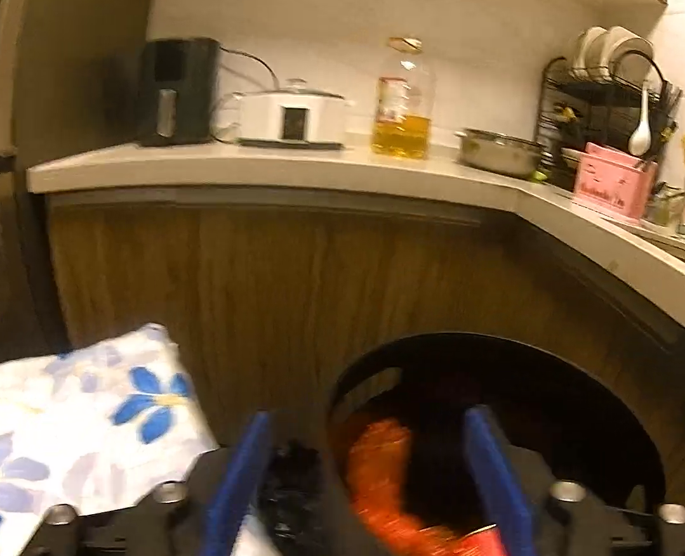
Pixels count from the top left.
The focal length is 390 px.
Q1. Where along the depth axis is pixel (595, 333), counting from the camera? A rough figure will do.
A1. 46 centimetres

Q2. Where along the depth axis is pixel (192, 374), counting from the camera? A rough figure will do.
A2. 82 centimetres

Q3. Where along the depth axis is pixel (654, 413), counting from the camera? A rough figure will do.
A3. 32 centimetres

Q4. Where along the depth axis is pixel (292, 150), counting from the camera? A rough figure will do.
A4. 83 centimetres

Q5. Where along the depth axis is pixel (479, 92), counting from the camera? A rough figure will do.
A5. 113 centimetres

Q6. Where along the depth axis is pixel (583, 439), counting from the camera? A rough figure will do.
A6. 25 centimetres

